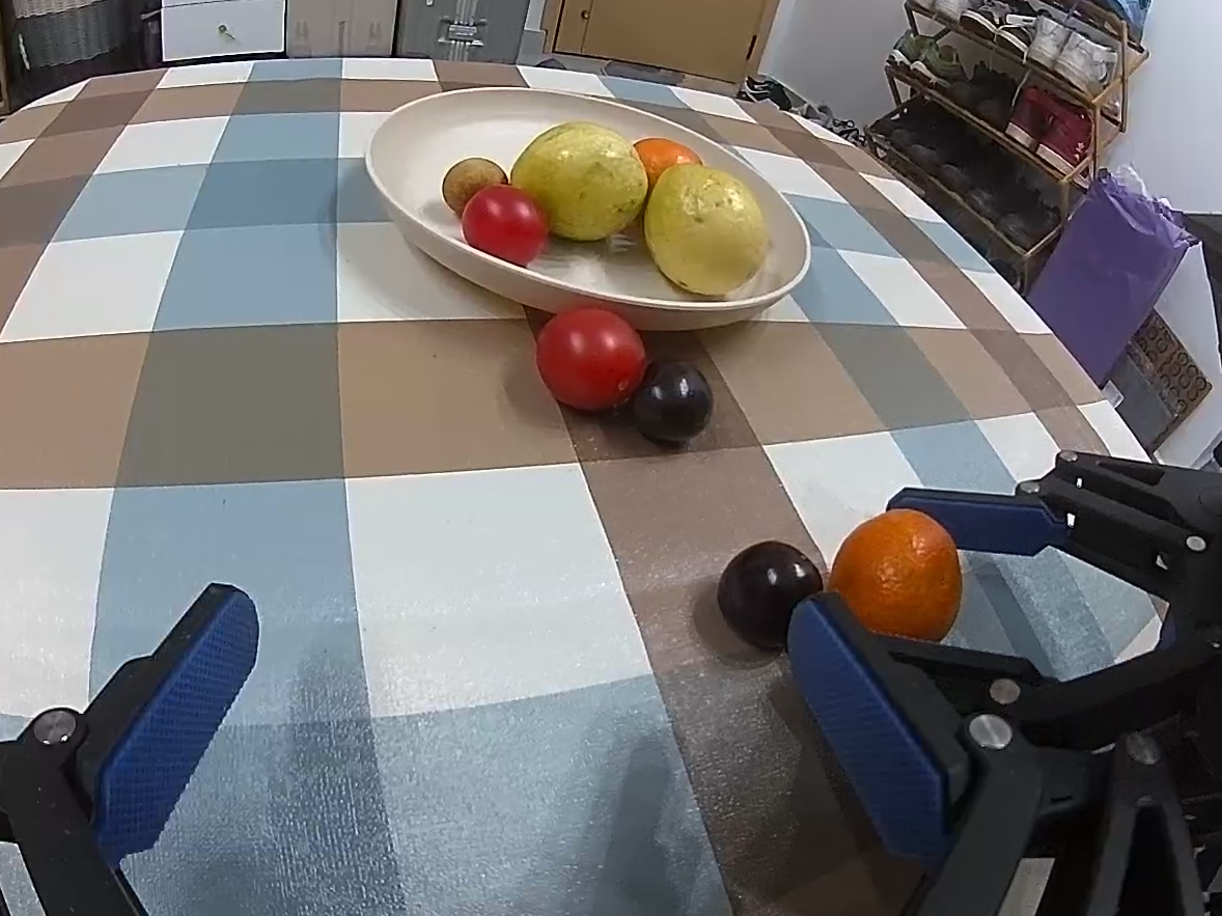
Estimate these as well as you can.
For horizontal centring in the photo, must the orange at <893, 573> travel left or right?
Left.
does moving the cream plate at <433, 133> to the orange at <893, 573> mean bringing it closer to the camera or farther from the camera?
Closer.
Is the red tomato at <588, 353> supposed to come closer to the camera or go farther from the camera to get to the cream plate at <433, 133>?
Farther.
right or left: where does the cream plate at <433, 133> have to go to get to the orange at <893, 573>?
Right.
The orange at <893, 573> is fixed in place; which horizontal direction should the red tomato at <588, 353> be shifted to reach it?
Right.
Quick check: is the red tomato at <588, 353> less than 7cm wide? Return a boolean.
True
For moving the red tomato at <588, 353> to the cream plate at <433, 133>, state the direction in the image: up or down.
Up.
